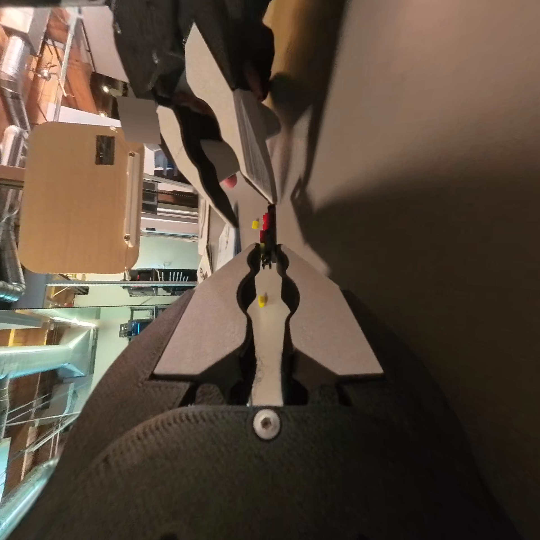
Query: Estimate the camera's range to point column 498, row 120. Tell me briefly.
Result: 6.4cm.
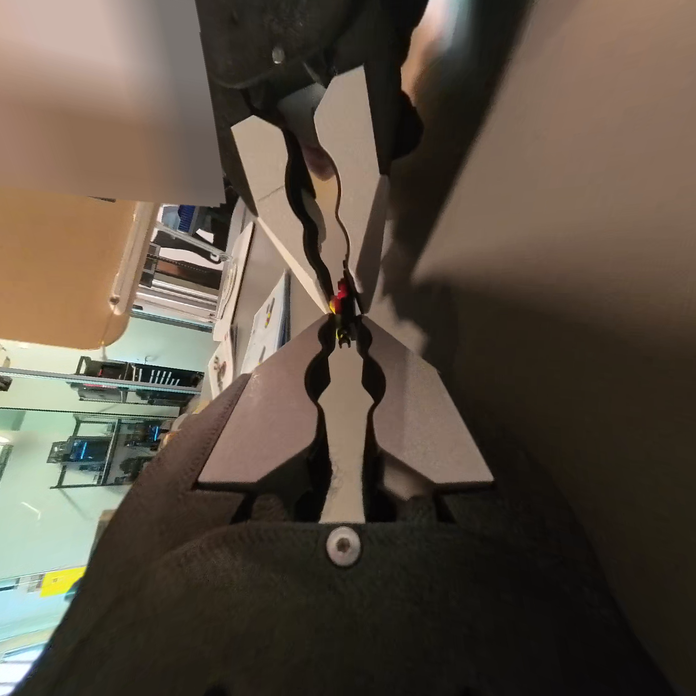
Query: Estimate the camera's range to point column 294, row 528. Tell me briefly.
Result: 5.2cm.
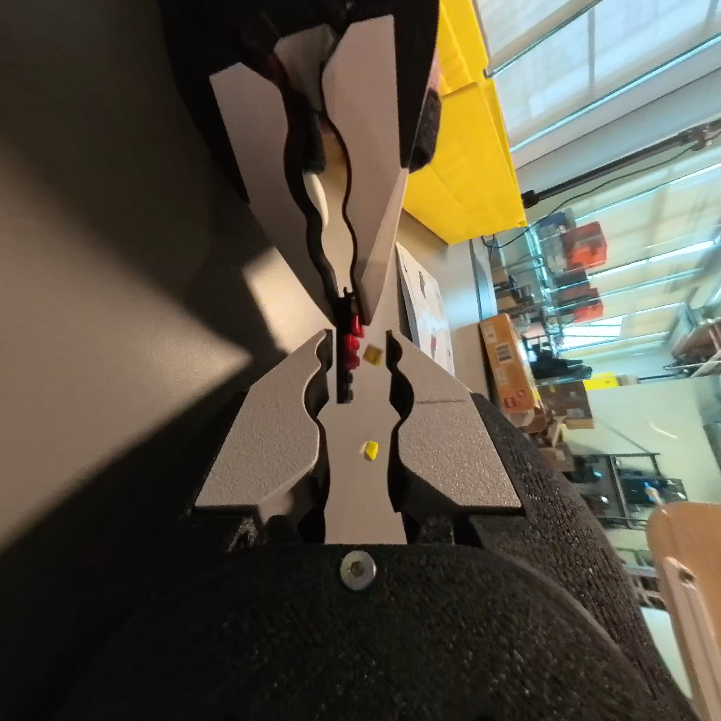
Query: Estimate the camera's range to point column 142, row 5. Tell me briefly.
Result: 12.4cm.
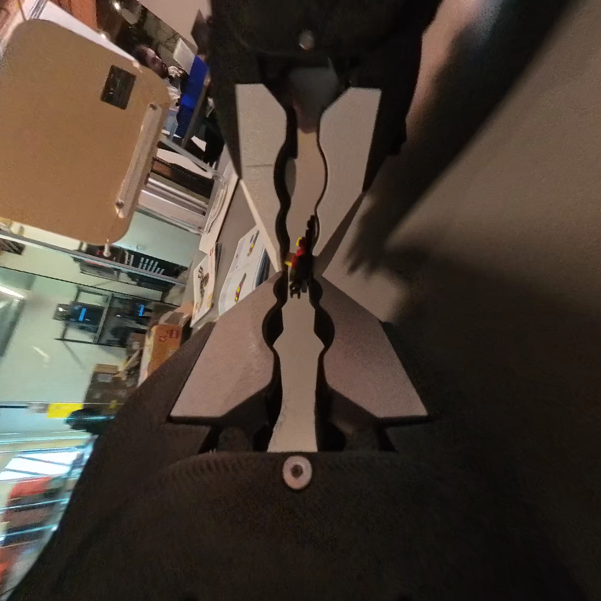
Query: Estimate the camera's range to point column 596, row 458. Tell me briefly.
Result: 7.2cm.
